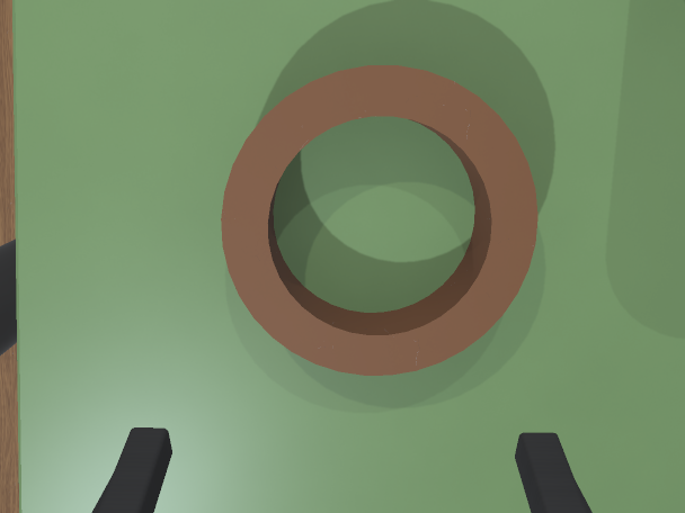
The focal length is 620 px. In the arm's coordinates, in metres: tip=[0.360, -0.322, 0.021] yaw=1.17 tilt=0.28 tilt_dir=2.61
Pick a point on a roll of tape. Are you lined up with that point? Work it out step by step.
Roll of tape: pixel (430, 316)
Where the gripper would land: (333, 277)
Gap right in the picture ≈ 0.035 m
Gap up in the picture ≈ -0.010 m
Picture right, in the arm's axes = (cos(yaw), sin(yaw)) = (cos(1.17), sin(1.17)) = (0.390, 0.921)
Picture up, in the arm's axes = (-sin(yaw), cos(yaw)) = (-0.921, 0.390)
Move = gap right * picture right + gap up * picture up = 0.035 * (0.390, 0.921) + (-0.010) * (-0.921, 0.390) = (0.023, 0.028) m
Target = tip + move = (0.360, -0.322) + (0.023, 0.028) = (0.383, -0.294) m
Length of the move = sqrt(0.023^2 + 0.028^2) = 0.036 m
Lined up (within 0.02 m)? 0.036 >= 0.02, so no
